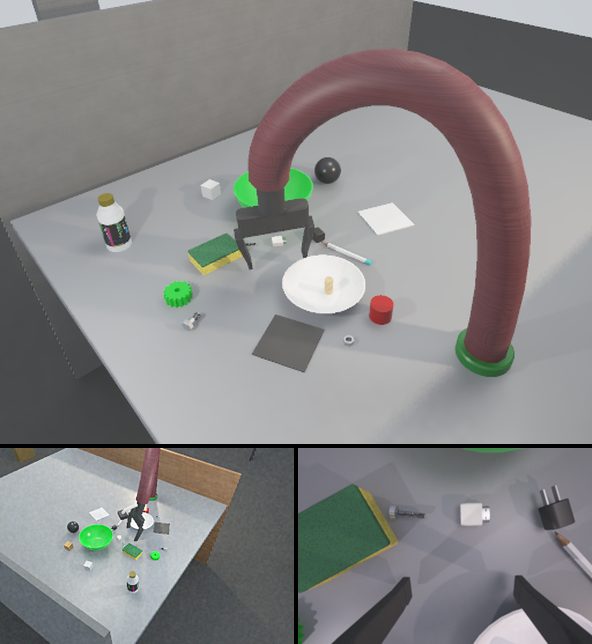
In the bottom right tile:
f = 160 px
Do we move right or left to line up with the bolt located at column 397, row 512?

left

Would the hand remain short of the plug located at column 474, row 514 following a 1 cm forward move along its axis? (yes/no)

Yes.

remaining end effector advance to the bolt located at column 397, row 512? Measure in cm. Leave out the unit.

2.0

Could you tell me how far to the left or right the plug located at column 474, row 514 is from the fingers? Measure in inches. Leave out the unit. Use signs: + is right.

0.5

